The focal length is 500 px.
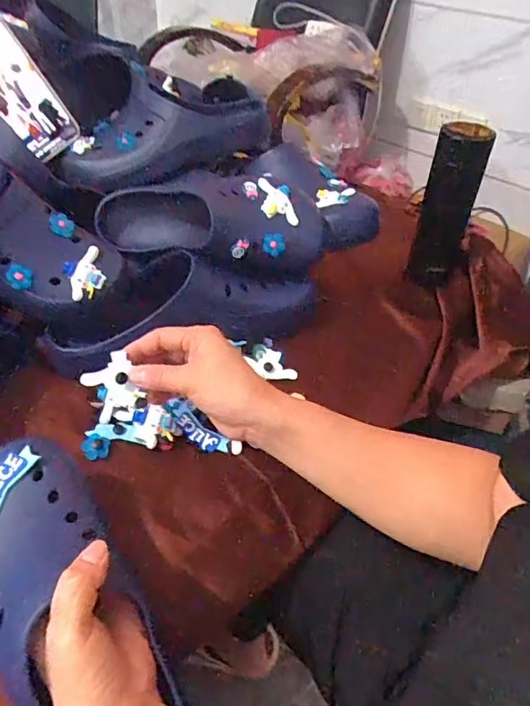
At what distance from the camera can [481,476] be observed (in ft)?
1.31

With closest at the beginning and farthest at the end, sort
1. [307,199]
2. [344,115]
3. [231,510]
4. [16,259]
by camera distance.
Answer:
1. [231,510]
2. [16,259]
3. [307,199]
4. [344,115]

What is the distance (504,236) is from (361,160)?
1.784ft

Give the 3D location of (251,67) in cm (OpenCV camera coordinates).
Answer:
(-4.0, -81.8, 144.3)

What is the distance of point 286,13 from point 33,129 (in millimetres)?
1331

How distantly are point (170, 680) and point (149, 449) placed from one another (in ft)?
0.65

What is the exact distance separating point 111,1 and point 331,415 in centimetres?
256.4

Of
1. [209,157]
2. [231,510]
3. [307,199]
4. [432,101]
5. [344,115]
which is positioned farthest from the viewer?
[432,101]

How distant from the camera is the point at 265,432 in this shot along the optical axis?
1.329 ft

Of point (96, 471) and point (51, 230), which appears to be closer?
point (96, 471)

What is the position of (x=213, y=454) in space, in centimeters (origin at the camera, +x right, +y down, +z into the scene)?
(-4.9, 9.7, 48.2)

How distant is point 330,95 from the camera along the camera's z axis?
1.36 meters

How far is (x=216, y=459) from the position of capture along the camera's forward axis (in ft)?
1.57

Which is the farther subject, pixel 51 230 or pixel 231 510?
pixel 51 230

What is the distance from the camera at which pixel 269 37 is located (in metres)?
1.67

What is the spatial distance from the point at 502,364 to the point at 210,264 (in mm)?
397

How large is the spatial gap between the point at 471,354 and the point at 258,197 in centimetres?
33.6

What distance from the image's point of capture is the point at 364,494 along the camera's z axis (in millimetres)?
412

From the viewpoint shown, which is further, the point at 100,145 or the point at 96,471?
the point at 100,145

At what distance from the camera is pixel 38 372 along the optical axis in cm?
51.2

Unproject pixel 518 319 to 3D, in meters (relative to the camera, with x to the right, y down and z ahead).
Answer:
(0.329, -0.043, 0.654)

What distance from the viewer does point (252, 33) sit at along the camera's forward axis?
5.436 feet

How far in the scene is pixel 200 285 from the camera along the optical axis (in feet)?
1.81
